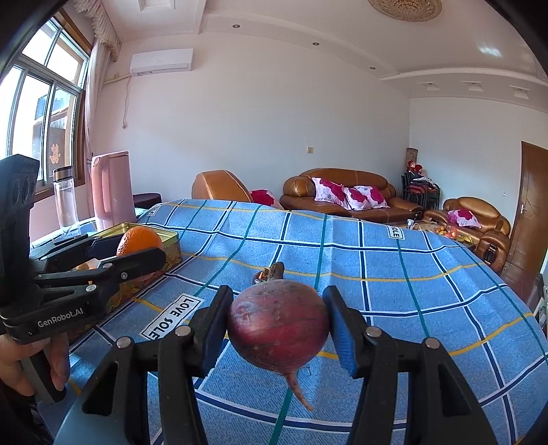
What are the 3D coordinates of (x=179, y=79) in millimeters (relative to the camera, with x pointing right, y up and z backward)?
(-1178, 1904, -1838)

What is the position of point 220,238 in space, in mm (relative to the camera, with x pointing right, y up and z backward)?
(-117, -5, -428)

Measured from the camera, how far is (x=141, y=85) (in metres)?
1.659

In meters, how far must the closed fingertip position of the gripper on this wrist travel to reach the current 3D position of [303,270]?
0.220

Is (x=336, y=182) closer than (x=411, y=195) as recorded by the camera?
Yes

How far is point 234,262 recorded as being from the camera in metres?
0.358

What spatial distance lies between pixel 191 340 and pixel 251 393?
0.389 ft

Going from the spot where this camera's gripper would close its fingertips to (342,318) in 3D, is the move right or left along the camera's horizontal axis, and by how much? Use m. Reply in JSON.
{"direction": "right", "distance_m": 0.028}

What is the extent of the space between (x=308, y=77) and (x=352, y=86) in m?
0.866

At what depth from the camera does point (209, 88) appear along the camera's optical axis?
2.036 metres

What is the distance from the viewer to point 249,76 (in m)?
2.146

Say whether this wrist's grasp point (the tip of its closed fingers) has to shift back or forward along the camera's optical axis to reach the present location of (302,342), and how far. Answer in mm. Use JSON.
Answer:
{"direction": "back", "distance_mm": 48}

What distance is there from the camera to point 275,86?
2.327m

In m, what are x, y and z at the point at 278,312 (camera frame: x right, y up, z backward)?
(0.001, -0.032, -0.084)

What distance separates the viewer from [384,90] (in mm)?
2909

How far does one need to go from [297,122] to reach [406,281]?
9.385 feet

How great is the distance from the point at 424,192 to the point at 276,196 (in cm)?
257.5

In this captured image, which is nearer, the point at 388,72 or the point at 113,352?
the point at 113,352

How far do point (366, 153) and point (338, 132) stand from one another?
26.79 inches

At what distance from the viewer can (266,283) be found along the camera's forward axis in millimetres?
100

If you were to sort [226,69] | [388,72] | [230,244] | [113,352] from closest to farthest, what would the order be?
[113,352] → [230,244] → [226,69] → [388,72]

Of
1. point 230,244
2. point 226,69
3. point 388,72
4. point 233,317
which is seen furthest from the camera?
point 388,72

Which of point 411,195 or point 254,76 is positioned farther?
point 411,195

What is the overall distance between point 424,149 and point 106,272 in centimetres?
474.1

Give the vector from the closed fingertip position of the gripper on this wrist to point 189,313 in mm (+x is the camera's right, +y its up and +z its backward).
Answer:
(-109, -60, -104)

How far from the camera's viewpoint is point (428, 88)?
2.399 meters

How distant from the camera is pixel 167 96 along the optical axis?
1.868 m
